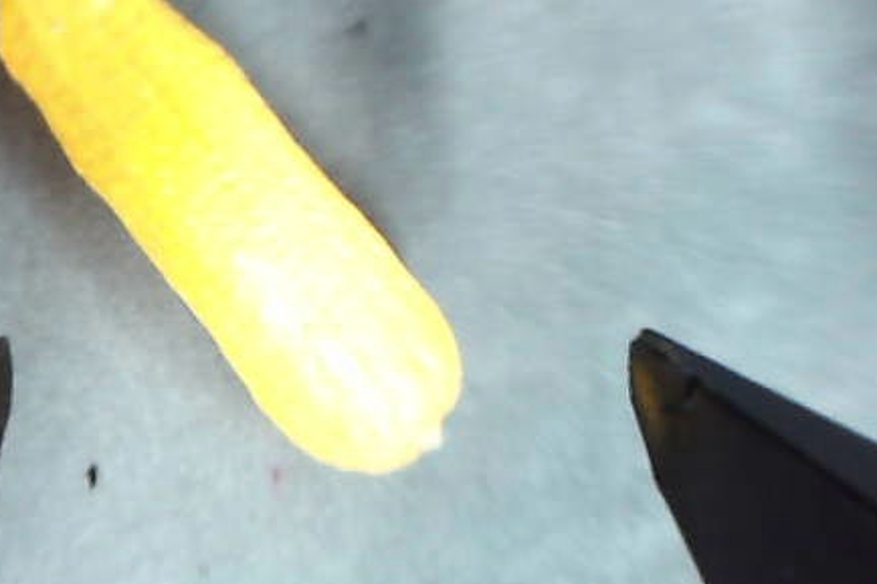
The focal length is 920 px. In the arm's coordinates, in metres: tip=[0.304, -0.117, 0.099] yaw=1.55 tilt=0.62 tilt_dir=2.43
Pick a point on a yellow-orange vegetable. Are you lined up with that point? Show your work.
Yellow-orange vegetable: pixel (330, 330)
Spot straight below the gripper: (202, 339)
Gap right in the picture ≈ 0.021 m
Gap up in the picture ≈ 0.002 m
Picture right, in the arm's axes = (cos(yaw), sin(yaw)) = (cos(1.55), sin(1.55)) = (0.021, 1.000)
Picture up, in the arm's axes = (-sin(yaw), cos(yaw)) = (-1.000, 0.021)
Move = gap right * picture right + gap up * picture up = 0.021 * (0.021, 1.000) + 0.002 * (-1.000, 0.021) = (-0.002, 0.021) m
Target = tip + move = (0.304, -0.117) + (-0.002, 0.021) = (0.302, -0.096) m
Length of the move = sqrt((-0.002)^2 + 0.021^2) = 0.021 m
Lined up (within 0.02 m)? 0.021 >= 0.02, so no
